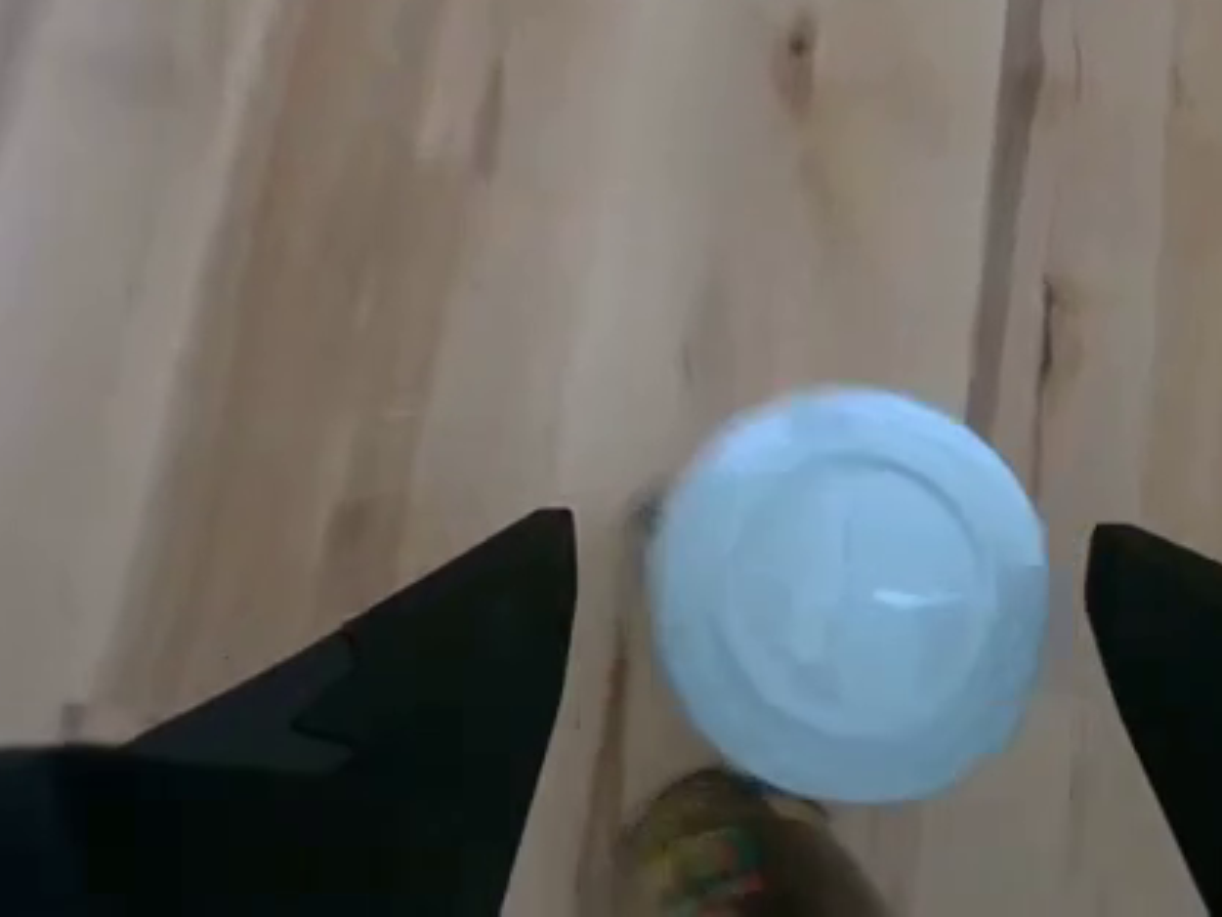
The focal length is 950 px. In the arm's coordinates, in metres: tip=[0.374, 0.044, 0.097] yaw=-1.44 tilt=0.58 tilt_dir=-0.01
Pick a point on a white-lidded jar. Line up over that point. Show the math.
White-lidded jar: pixel (848, 584)
Going straight down, the gripper lands at: (839, 559)
Offset right in the picture ~ 0.000 m
Offset up in the picture ~ -0.003 m
Picture right, in the arm's axes = (cos(yaw), sin(yaw)) = (cos(-1.44), sin(-1.44)) = (0.130, -0.991)
Picture up, in the arm's axes = (-sin(yaw), cos(yaw)) = (0.991, 0.130)
Move = offset right * picture right + offset up * picture up = 0.000 * (0.130, -0.991) + (-0.003) * (0.991, 0.130) = (-0.003, 0.000) m
New position = tip + move = (0.374, 0.044) + (-0.003, 0.000) = (0.371, 0.044) m
Distance to move = sqrt((-0.003)**2 + 0.000**2) = 0.003 m
Lined up before moving (within 0.02 m)? 0.003 < 0.02, so yes
